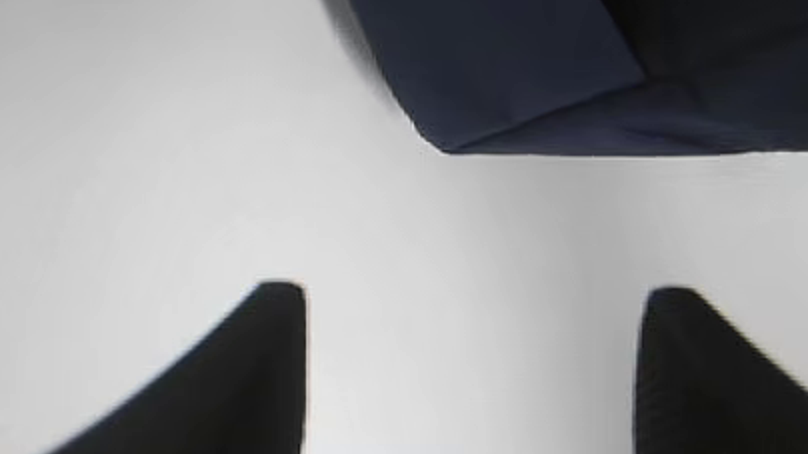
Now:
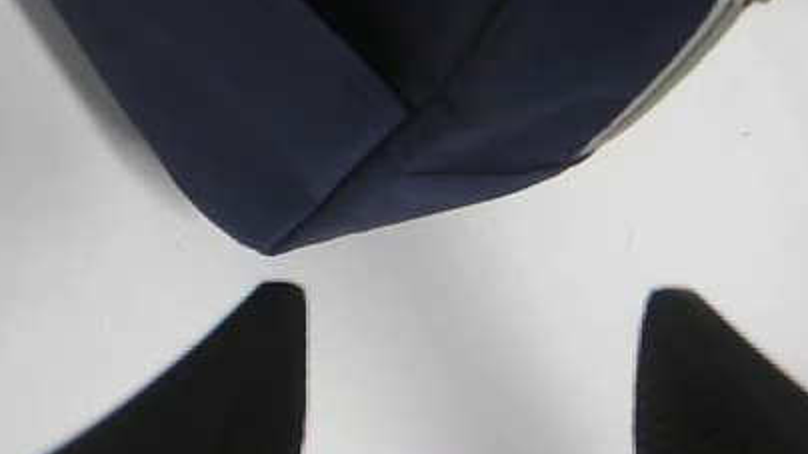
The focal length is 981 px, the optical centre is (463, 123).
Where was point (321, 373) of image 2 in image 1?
[466, 254]
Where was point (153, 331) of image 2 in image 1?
[330, 186]
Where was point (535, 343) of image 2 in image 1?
[664, 269]
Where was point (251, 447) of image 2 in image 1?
on the gripper
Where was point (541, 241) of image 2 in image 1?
[689, 176]
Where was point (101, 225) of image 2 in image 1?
[301, 84]
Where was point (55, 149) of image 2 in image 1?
[273, 8]
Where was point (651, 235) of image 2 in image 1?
[797, 191]
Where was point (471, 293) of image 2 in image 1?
[614, 211]
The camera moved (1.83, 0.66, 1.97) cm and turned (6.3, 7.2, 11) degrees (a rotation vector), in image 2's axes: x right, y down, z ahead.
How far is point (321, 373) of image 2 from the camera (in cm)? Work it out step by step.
Same point in image 1: (466, 254)
Lens distortion: small
Corrected for the turn = (466, 254) rotated by (-6.3, -7.2, -11) degrees = (378, 375)
Shift in x = 378 - 321 = 57 px
Pixels from centre = 378 - 463 = -85 px
Depth = (focal length * move right - pixels from centre * move ahead) / shift = (981 * 1.83 - (-85) * 1.97) / 57 = (1795.23 - (-167.45)) / 57 = 1962.68 / 57 = 34.4 cm
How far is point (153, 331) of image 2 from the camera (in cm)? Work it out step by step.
Same point in image 1: (330, 186)
Lens distortion: small
Corrected for the turn = (330, 186) rotated by (-6.3, -7.2, -11) degrees = (225, 335)
Shift in x = 225 - 153 = 72 px
Pixels from centre = 225 - 463 = -238 px
Depth = (focal length * move right - pixels from centre * move ahead) / shift = (981 * 1.83 - (-238) * 1.97) / 72 = (1795.23 - (-468.86)) / 72 = 2264.09 / 72 = 31.4 cm
